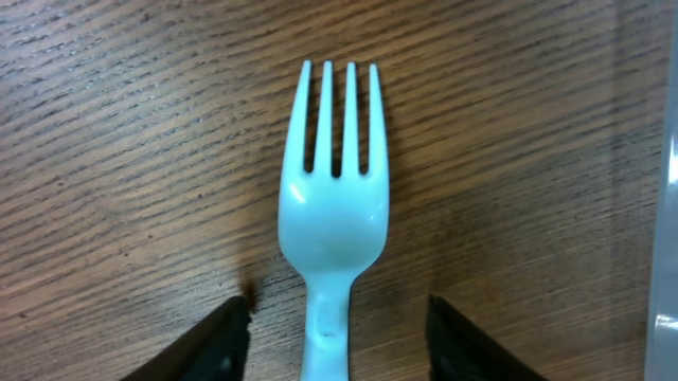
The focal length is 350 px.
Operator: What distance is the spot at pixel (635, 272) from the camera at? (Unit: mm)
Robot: 106 millimetres from the camera.
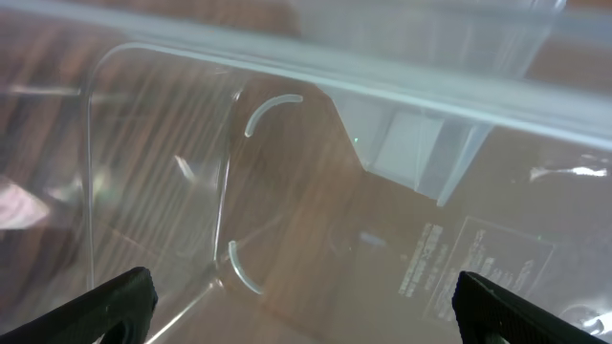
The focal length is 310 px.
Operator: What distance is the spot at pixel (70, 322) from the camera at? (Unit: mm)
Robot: 62 millimetres from the camera.
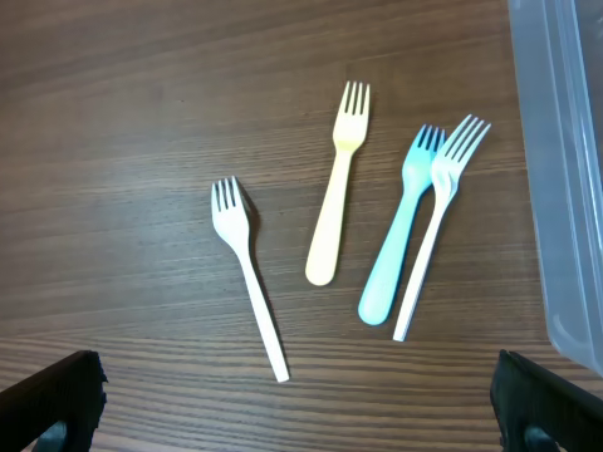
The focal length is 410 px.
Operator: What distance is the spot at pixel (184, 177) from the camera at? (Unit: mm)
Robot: 350 millimetres from the camera.
